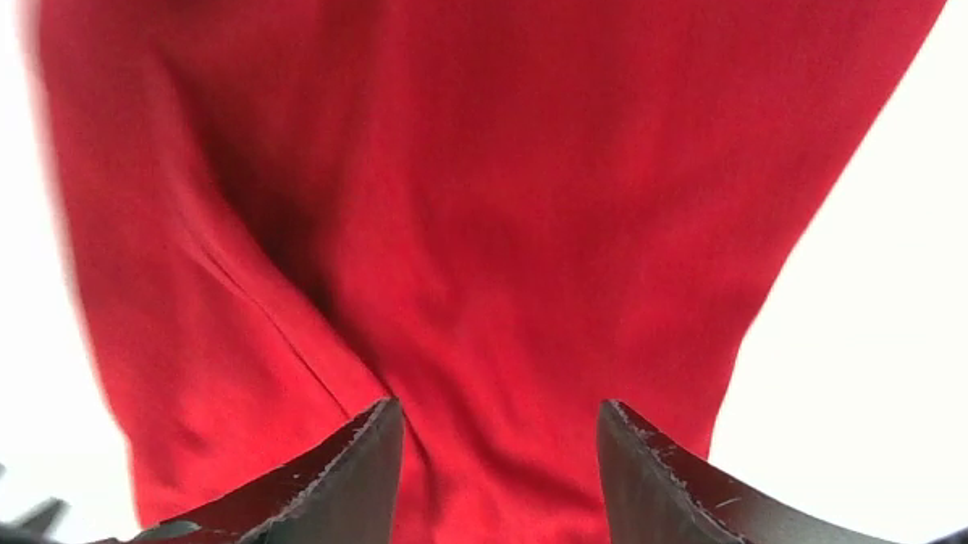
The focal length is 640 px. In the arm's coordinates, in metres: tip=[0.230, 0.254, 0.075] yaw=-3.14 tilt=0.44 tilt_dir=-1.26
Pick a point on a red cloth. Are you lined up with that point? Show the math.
Red cloth: at (496, 192)
Going straight down, the gripper lands at: (529, 298)
Error right in the picture ≈ -0.010 m
Error up in the picture ≈ 0.033 m
Picture right, in the arm's axes = (cos(yaw), sin(yaw)) = (cos(-3.14), sin(-3.14)) = (-1.000, -0.002)
Picture up, in the arm's axes = (-sin(yaw), cos(yaw)) = (0.002, -1.000)
Move = error right × picture right + error up × picture up = -0.010 × (-1.000, -0.002) + 0.033 × (0.002, -1.000) = (0.010, -0.033) m
Target = tip + move = (0.230, 0.254) + (0.010, -0.033) = (0.240, 0.221) m
Distance to move = √(0.010² + (-0.033)²) = 0.034 m
Lined up (within 0.02 m)? 0.034 ≥ 0.02, so no
